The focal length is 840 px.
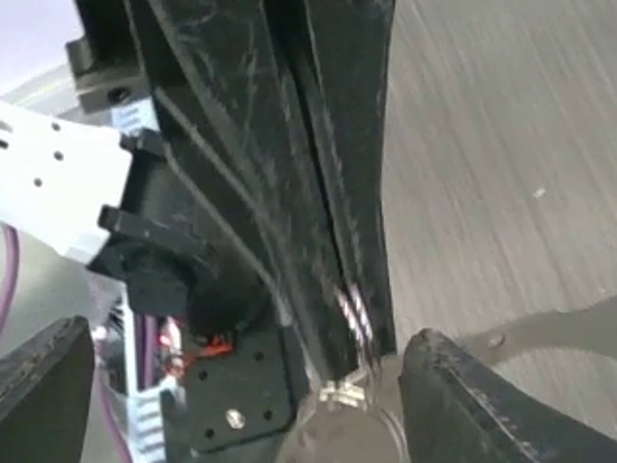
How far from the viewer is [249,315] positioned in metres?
0.534

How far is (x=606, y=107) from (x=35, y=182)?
0.347 m

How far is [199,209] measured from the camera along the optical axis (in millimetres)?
448

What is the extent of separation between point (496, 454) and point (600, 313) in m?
0.401

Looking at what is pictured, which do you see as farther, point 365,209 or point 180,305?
point 180,305

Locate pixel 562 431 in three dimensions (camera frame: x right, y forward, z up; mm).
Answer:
(29, 96, -23)

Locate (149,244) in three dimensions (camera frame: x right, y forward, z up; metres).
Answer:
(-0.083, 0.431, -0.007)

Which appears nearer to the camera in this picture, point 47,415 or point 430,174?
point 47,415

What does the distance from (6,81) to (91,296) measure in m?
0.268

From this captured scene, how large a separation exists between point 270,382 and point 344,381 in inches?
13.89

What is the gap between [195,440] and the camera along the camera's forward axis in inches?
20.22

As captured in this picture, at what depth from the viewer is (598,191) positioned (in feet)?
1.655

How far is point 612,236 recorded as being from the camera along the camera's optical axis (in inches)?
19.18

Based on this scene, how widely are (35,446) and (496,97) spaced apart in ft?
1.634

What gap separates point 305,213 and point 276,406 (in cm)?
36.4

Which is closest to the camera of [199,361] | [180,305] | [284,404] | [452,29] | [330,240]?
[330,240]

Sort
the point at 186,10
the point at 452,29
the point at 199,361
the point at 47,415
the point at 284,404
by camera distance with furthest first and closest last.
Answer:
the point at 452,29 > the point at 199,361 > the point at 284,404 > the point at 186,10 > the point at 47,415

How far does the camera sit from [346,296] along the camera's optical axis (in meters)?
0.163

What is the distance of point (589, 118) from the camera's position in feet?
1.746

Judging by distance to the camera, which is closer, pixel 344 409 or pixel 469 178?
pixel 344 409

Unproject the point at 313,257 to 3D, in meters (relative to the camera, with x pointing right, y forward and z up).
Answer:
(0.001, 0.159, -0.005)

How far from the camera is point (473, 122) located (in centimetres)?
56.5

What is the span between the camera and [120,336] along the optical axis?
58.6 cm
